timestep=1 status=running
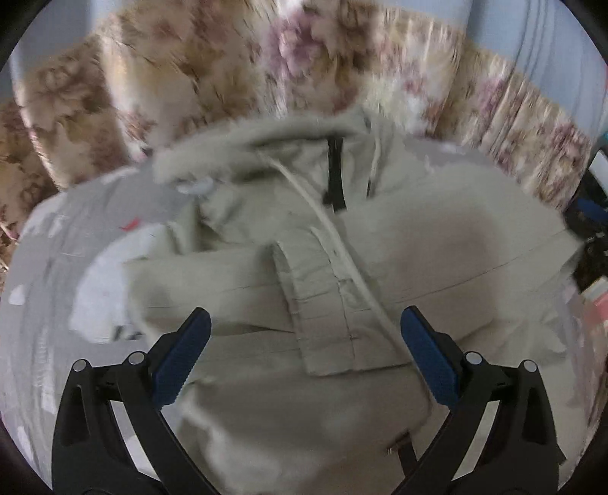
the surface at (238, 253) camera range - 14.9 cm.
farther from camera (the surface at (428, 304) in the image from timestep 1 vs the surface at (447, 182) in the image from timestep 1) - The surface at (447, 182) in the image from timestep 1.
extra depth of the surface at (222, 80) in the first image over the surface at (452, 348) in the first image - 25.4 cm.
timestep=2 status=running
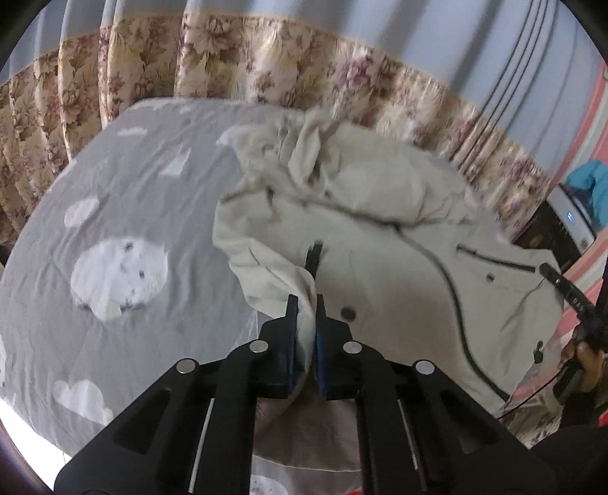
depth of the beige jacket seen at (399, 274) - 25.4 cm.
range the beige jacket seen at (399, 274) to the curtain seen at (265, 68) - 54.9 cm.
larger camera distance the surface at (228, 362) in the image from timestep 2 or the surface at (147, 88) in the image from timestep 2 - The surface at (147, 88) in the image from timestep 2.
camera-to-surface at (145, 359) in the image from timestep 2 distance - 13.5 cm.
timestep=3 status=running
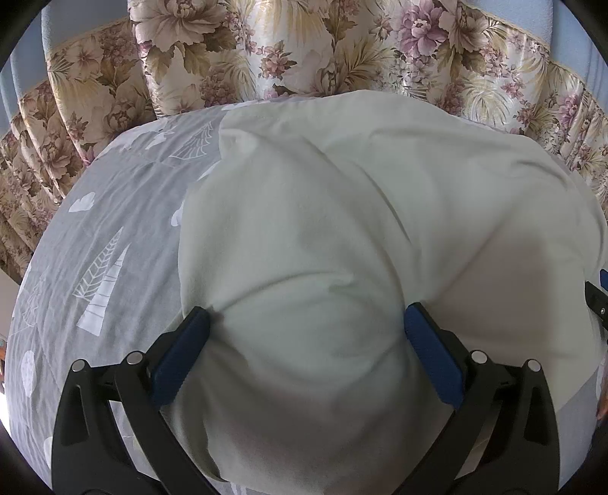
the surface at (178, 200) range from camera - 18.3 cm.
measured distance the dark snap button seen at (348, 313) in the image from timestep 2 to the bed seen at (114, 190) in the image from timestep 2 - 31.7 cm.
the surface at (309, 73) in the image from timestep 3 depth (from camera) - 29.2 cm.
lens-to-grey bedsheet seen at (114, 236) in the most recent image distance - 16.3 cm.
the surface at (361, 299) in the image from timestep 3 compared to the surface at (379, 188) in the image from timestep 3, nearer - The surface at (361, 299) in the image from timestep 3.
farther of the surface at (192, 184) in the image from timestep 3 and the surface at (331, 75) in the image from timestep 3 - The surface at (331, 75) in the image from timestep 3.
